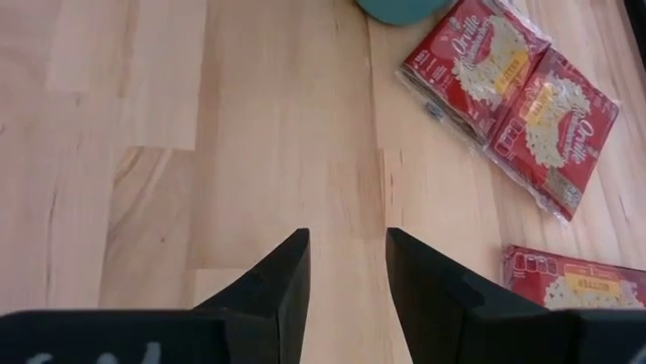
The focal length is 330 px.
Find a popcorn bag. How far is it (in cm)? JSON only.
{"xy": [467, 69], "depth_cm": 29.6}
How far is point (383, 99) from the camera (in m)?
0.278
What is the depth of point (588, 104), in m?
0.333
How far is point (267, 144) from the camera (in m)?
0.238
